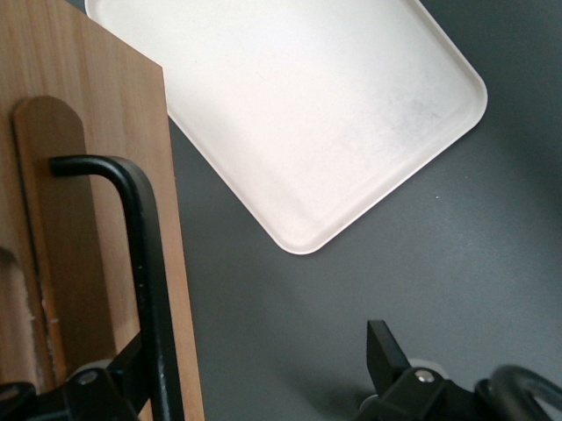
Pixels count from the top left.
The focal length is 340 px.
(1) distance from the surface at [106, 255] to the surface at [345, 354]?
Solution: Close to 33.1 centimeters.
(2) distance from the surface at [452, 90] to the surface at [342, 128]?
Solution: Close to 11.8 centimeters.
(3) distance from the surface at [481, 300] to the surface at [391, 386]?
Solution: Close to 33.7 centimeters.
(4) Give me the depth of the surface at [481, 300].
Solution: 37.6 centimeters, roughly.
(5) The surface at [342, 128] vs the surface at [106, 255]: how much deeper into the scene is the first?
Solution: 21.3 centimeters behind.
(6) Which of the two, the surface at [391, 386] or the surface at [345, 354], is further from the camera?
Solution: Probably the surface at [345, 354].
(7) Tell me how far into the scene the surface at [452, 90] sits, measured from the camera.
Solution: About 34.7 centimeters from the camera.
